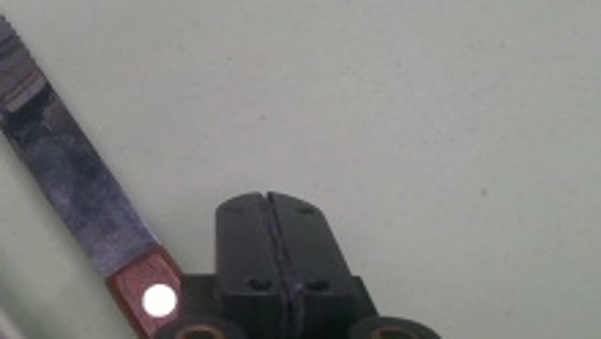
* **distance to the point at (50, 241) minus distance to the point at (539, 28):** -4cm
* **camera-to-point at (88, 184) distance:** 12cm
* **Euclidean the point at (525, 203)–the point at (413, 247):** 3cm
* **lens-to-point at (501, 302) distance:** 12cm
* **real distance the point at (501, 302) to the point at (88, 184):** 9cm
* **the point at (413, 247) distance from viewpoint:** 13cm
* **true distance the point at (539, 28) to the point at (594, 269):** 6cm
